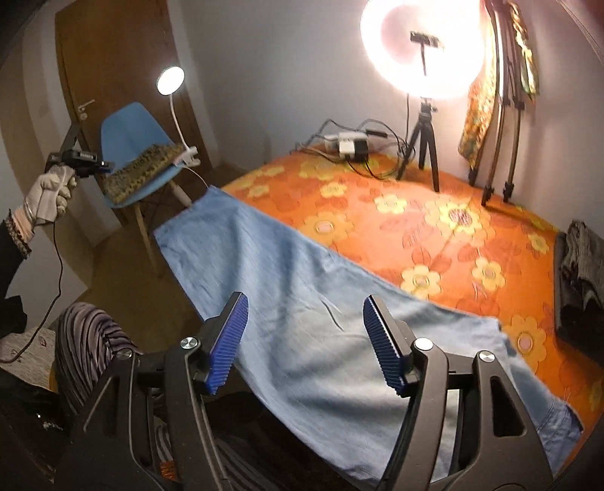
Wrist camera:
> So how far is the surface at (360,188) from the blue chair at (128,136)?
107.1 cm
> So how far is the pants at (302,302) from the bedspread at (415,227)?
27.5 cm
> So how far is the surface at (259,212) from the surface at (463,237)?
42.8 cm
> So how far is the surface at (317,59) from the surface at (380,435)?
83.8 cm
